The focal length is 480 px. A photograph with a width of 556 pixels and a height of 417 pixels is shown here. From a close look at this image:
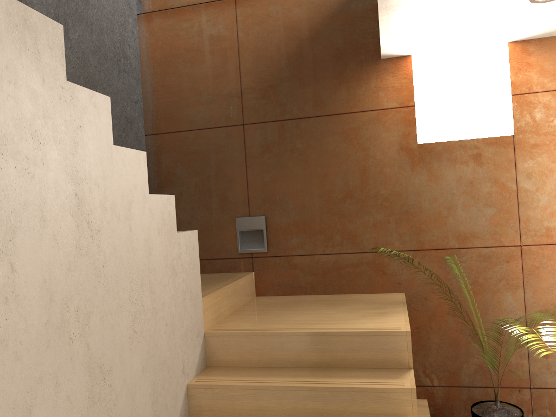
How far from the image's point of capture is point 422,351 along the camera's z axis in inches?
128

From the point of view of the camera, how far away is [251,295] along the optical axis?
3393 mm

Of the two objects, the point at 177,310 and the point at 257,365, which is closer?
the point at 177,310

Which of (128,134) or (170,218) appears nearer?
(170,218)

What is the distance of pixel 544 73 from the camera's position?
3058 millimetres

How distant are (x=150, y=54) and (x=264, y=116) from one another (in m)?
1.04

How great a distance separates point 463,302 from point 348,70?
5.74 ft

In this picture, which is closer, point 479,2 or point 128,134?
point 479,2

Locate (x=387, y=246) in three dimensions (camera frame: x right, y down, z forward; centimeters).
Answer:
(75, 26, 329)

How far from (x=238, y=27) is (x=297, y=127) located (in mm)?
867

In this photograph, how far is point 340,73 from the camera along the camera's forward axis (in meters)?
3.35

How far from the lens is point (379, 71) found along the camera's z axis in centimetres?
329

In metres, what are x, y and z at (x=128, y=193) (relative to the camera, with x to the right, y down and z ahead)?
(-0.59, -0.06, 1.89)

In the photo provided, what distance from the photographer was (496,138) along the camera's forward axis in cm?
313

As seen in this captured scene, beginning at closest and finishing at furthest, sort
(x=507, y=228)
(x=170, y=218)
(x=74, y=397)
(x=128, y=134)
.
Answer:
(x=74, y=397) < (x=170, y=218) < (x=507, y=228) < (x=128, y=134)

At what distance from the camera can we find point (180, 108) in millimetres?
3625

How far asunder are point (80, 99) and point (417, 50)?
2.30 metres

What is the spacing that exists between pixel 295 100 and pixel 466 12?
1.26 metres

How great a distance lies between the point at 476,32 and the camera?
288 cm

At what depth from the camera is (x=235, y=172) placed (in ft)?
11.6

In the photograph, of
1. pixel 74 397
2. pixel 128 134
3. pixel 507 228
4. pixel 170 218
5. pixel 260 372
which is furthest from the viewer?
pixel 128 134

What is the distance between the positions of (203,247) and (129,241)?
5.67 feet

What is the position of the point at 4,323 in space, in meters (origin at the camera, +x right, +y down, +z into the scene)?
(-0.71, 0.30, 1.25)
